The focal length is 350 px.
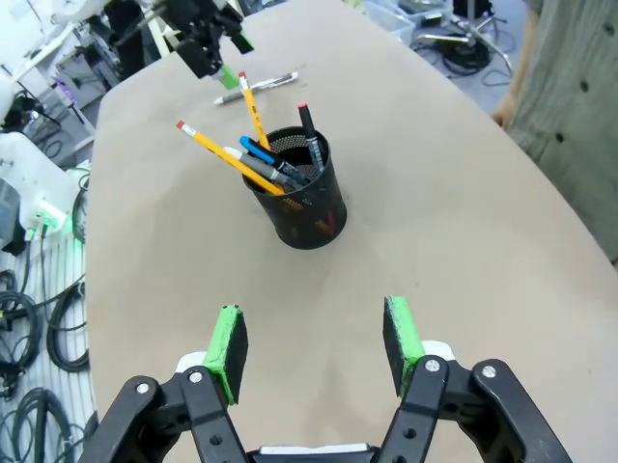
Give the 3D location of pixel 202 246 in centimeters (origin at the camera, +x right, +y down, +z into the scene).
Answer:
(-12.7, 0.8, 40.0)

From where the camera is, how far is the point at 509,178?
1.144 feet

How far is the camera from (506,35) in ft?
5.822

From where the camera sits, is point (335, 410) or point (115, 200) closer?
point (335, 410)

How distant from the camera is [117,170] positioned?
52.0cm

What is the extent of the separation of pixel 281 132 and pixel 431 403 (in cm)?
28.9

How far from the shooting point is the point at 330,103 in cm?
46.8

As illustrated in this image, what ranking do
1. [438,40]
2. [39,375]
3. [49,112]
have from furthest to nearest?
[49,112], [438,40], [39,375]

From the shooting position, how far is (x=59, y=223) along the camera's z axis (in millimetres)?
679

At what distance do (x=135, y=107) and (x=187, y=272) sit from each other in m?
0.428

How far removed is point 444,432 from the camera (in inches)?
9.88

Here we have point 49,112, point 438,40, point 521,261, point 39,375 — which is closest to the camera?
point 521,261

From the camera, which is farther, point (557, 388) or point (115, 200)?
point (115, 200)

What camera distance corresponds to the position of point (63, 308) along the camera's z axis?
0.578 m

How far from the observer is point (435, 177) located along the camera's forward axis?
14.62 inches

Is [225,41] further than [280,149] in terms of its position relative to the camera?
Yes

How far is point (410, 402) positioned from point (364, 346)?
23.0cm

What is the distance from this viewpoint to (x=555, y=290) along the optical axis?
28.0cm

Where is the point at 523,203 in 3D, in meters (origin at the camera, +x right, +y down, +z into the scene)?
(0.233, -0.040, 0.331)

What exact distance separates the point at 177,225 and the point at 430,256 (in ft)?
1.000

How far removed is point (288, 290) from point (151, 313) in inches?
6.60

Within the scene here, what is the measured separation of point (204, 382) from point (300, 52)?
587mm

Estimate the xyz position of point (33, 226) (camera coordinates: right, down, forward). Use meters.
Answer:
(-0.665, -0.032, 0.655)
